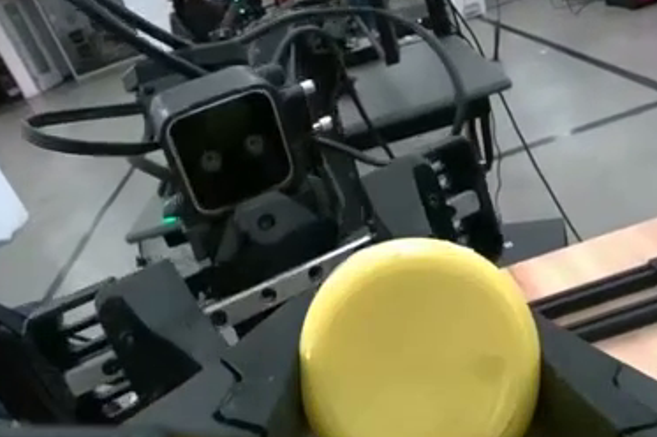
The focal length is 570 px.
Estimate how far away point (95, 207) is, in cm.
418.5
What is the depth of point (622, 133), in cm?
293.0
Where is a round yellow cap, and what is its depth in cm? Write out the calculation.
Pixel: (420, 337)
Endpoints: (302, 364), (538, 364)
Apparent span = 538 - 302 = 236 px
Real span ≈ 3.2 cm
Distance from the camera = focal length × real span / apparent span = 570 × 3.2 / 236 = 7.7 cm
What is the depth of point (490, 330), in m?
0.077
